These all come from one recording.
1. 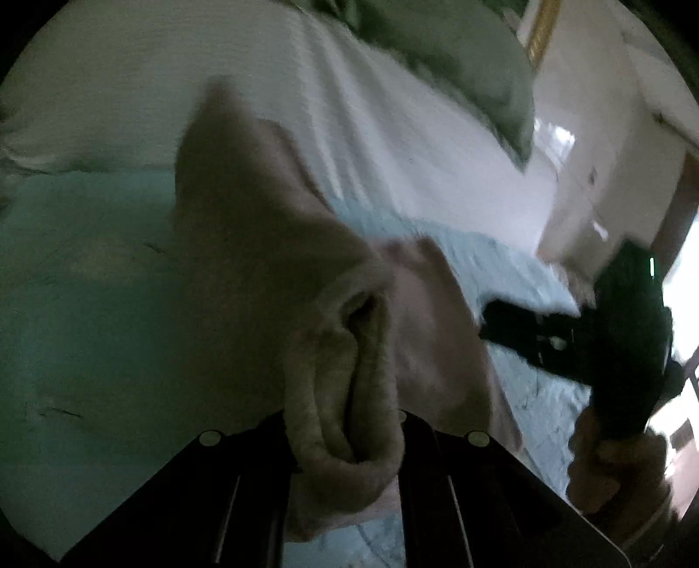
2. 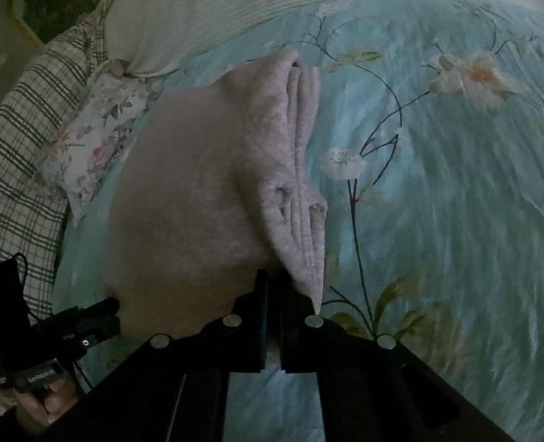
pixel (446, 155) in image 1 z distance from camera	42.2 centimetres.
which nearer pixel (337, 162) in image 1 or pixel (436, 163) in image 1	Pixel (337, 162) in image 1.
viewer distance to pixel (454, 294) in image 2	8.2 centimetres.
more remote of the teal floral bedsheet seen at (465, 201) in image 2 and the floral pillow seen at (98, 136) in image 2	The floral pillow.
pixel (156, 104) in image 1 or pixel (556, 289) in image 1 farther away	Pixel (556, 289) in image 1.
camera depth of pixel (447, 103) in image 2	13.2 centimetres.
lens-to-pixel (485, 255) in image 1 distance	49.0 centimetres.
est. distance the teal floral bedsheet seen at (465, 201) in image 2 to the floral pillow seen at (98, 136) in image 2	68.4 centimetres.
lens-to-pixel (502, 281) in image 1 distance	44.1 centimetres.
